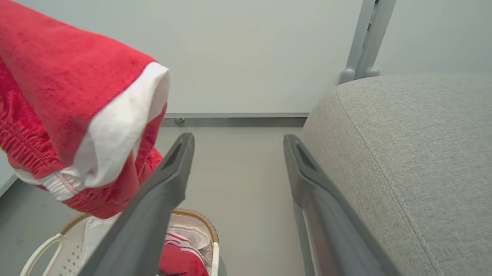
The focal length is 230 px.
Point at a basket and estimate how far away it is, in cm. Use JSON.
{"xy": [198, 225], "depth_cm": 41.5}
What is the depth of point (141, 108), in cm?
11.4
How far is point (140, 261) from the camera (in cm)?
5.9
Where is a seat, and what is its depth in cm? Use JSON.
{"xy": [418, 149], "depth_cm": 24.9}
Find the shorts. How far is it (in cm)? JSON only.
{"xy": [51, 77], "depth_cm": 10.8}
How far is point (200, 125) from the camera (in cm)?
86.2
